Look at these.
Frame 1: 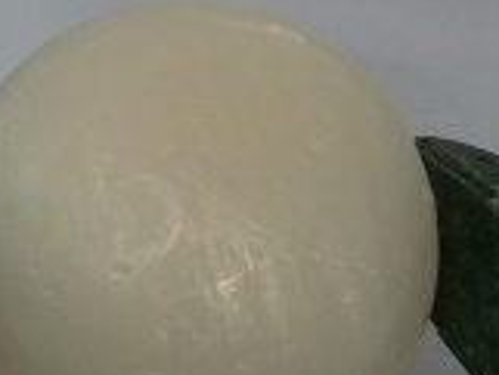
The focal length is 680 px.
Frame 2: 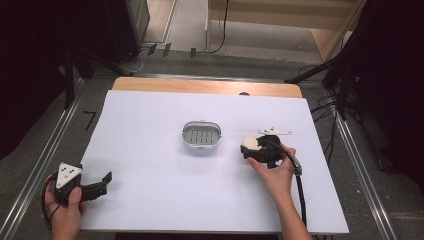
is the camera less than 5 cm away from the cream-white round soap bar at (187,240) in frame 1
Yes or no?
no
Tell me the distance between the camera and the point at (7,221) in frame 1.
7.8 cm
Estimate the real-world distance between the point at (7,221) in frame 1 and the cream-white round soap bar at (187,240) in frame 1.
2.2 cm
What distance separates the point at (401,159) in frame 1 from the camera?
9.1 cm
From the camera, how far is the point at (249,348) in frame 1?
7.5 cm
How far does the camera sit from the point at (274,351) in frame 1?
7.6 cm
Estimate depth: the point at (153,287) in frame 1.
7.5 cm
